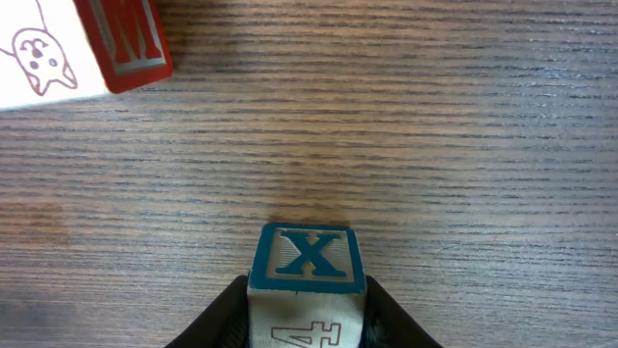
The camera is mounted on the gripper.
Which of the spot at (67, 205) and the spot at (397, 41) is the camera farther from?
The more distant is the spot at (67, 205).
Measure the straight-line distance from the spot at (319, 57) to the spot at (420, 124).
They're about 0.034 meters apart.
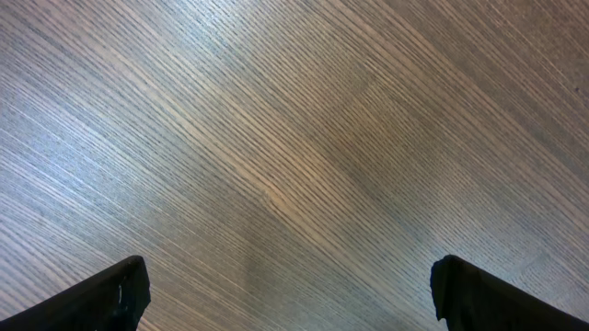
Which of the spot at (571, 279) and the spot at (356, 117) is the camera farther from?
The more distant is the spot at (571, 279).
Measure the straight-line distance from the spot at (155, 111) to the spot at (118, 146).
They're about 0.032 meters apart.
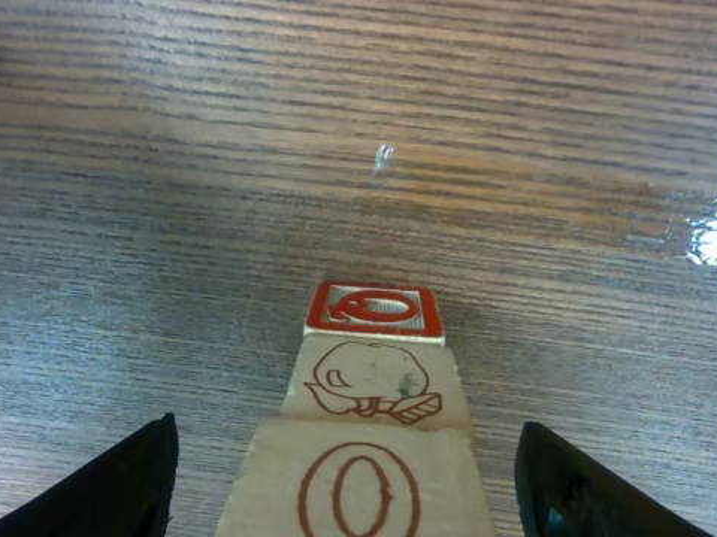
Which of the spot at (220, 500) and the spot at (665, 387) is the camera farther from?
The more distant is the spot at (220, 500).
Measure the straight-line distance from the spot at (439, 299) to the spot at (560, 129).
They're about 0.051 meters apart.
